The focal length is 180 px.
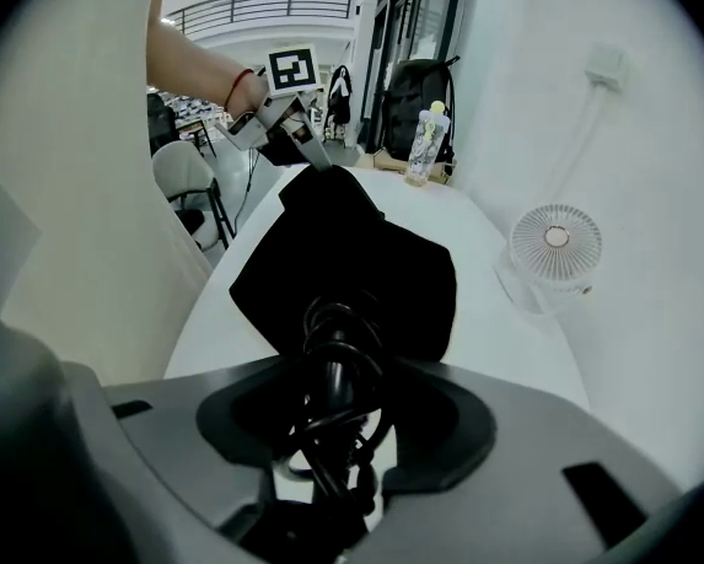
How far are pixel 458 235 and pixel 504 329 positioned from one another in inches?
8.82

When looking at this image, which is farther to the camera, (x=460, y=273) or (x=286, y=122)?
(x=460, y=273)

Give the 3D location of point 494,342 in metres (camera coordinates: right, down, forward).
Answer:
(0.199, 0.088, 0.220)

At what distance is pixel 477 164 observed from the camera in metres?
0.488

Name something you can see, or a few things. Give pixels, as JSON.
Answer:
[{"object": "coiled black cord", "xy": [333, 361]}]

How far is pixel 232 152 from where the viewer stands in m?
2.692

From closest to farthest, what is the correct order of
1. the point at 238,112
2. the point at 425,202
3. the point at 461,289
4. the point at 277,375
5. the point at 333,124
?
the point at 277,375 < the point at 238,112 < the point at 461,289 < the point at 425,202 < the point at 333,124

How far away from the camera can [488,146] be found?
426 mm

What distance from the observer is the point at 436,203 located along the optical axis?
0.454 m

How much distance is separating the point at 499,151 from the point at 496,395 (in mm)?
683

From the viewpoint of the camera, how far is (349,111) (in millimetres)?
2618

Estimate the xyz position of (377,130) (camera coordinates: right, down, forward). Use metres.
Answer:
(0.369, -2.082, 2.081)

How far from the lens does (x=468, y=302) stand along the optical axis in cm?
25.8

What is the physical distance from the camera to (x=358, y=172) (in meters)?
0.517

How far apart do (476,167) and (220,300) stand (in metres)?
0.778

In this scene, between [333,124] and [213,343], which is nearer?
[213,343]

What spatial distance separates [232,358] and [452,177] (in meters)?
0.835

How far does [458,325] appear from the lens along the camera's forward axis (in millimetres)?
233
